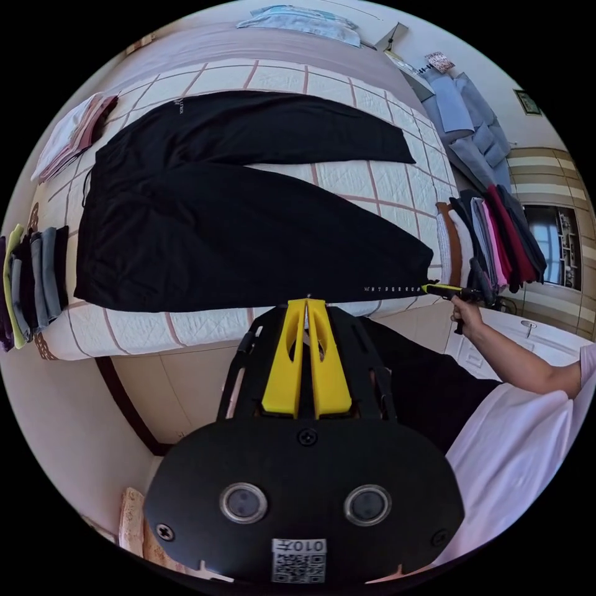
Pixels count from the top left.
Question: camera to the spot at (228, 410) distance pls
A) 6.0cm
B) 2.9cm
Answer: A

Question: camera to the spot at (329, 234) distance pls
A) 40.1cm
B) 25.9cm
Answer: A

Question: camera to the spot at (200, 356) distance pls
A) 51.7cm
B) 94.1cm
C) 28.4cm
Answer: B

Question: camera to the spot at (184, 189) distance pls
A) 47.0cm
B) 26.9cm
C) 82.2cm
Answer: B

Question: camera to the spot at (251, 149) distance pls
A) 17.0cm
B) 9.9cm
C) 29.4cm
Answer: C

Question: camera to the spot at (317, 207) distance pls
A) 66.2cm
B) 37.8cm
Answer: B

